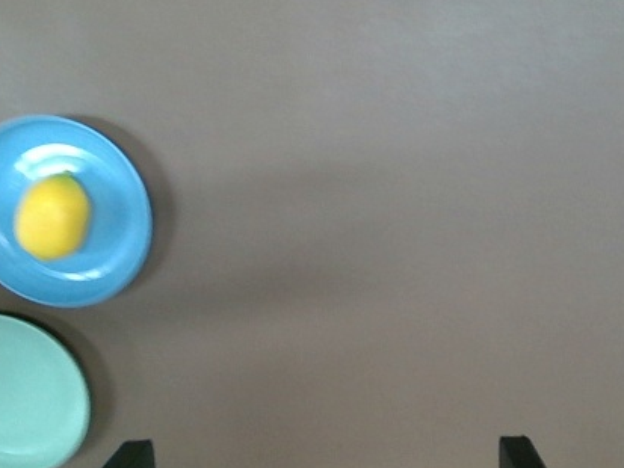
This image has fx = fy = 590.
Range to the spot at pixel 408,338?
That's 62.3cm.
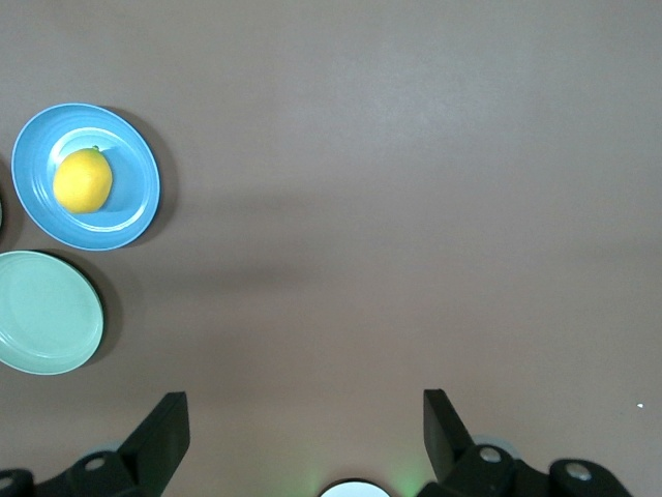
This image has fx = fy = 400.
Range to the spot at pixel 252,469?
That's 66.9cm.
